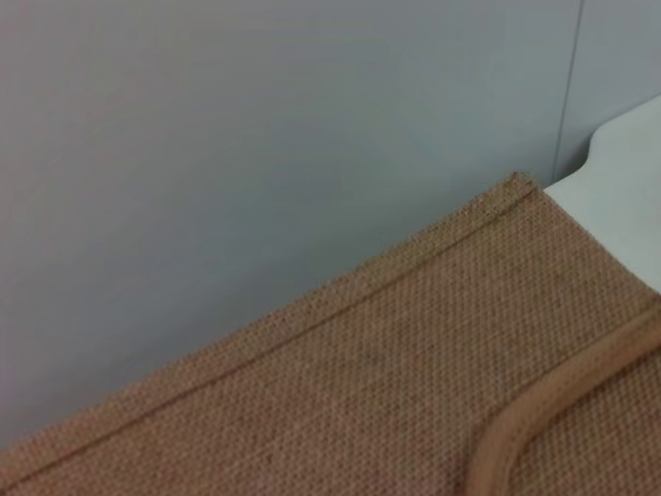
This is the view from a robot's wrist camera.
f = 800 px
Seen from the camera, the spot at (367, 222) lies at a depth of 16 in.
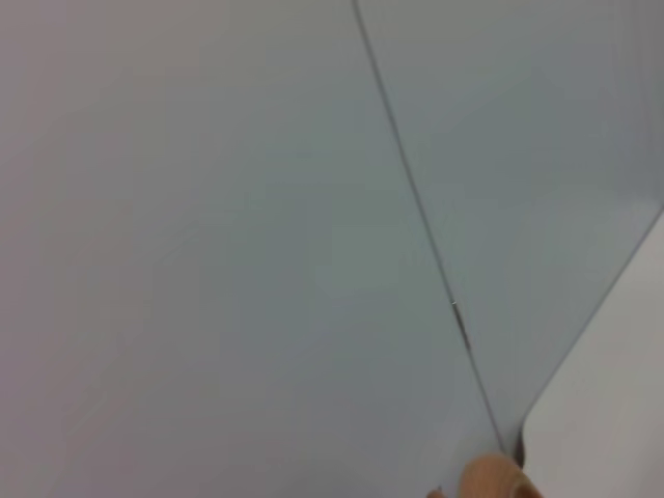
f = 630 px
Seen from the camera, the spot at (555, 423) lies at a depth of 22 in.
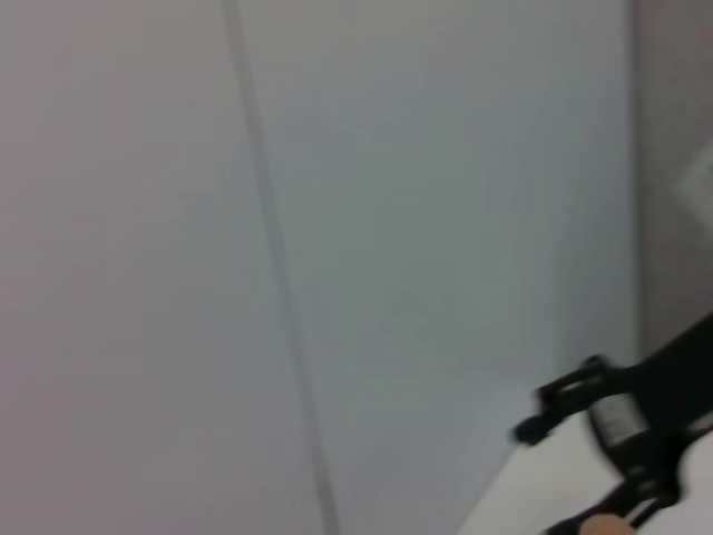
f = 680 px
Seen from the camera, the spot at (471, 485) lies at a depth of 26 in.
